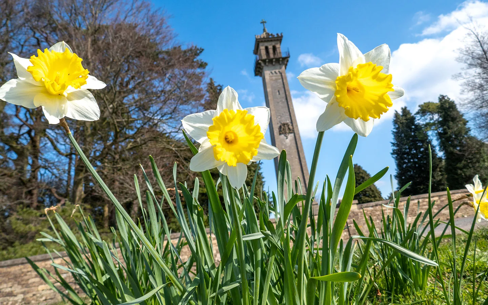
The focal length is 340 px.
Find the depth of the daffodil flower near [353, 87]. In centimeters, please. 29.2
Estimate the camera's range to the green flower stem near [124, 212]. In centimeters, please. 30.5
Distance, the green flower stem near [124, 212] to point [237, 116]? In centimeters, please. 13.3
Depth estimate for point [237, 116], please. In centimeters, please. 29.5
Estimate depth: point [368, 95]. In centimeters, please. 29.0
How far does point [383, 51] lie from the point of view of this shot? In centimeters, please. 31.1
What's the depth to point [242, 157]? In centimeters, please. 28.2
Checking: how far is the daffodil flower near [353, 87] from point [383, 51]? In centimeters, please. 5.3
